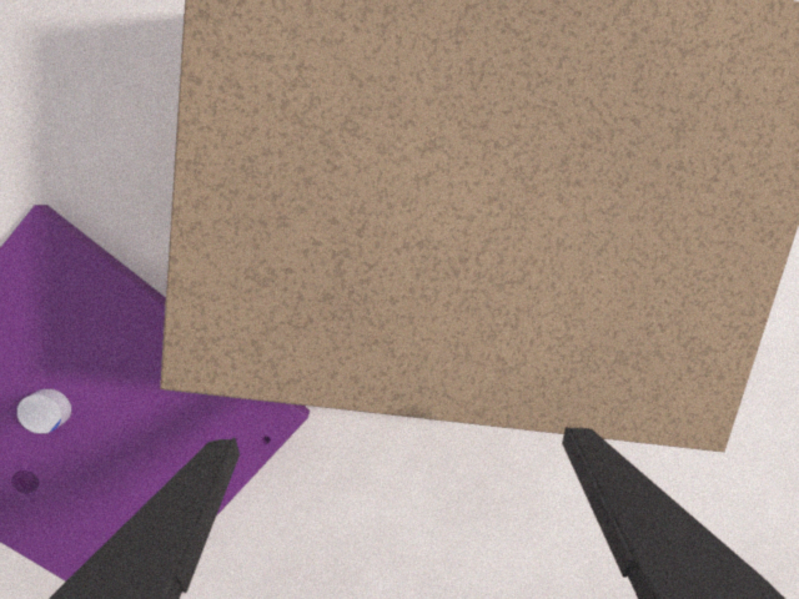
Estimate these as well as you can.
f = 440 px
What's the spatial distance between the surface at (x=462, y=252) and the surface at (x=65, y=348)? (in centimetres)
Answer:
approximately 19.1 centimetres
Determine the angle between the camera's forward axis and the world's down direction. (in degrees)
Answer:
approximately 12 degrees
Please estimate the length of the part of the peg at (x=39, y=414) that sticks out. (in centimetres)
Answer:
approximately 0.7 centimetres
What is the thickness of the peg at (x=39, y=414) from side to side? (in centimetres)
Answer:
approximately 1.9 centimetres
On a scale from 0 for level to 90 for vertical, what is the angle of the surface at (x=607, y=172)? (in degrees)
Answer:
approximately 0 degrees
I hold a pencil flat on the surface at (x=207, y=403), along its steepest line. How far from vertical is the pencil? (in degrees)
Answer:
approximately 90 degrees
